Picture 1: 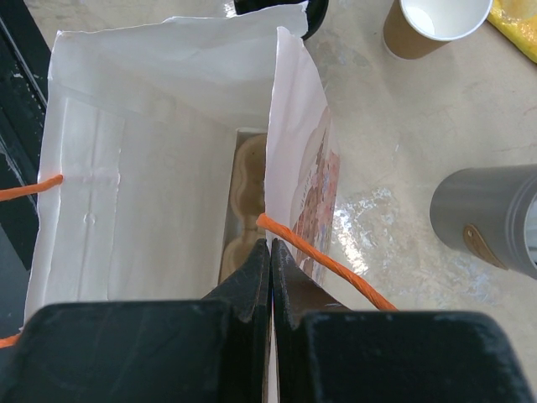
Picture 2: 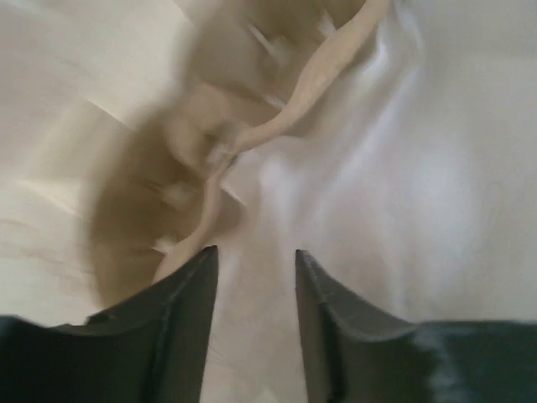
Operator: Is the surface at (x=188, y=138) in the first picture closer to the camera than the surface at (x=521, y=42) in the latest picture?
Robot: no
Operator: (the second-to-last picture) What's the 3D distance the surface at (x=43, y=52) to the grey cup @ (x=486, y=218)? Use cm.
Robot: 52.4
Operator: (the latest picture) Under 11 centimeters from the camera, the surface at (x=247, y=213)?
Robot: no
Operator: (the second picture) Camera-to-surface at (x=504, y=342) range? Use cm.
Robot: 3.2
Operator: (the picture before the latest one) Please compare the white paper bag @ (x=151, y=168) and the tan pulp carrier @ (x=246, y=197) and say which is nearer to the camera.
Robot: white paper bag
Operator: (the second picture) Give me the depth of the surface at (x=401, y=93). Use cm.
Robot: 14.8
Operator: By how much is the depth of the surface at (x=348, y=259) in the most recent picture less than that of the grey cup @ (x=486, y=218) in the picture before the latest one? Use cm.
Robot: 14.7
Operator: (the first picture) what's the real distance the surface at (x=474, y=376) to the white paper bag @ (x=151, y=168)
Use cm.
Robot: 22.0
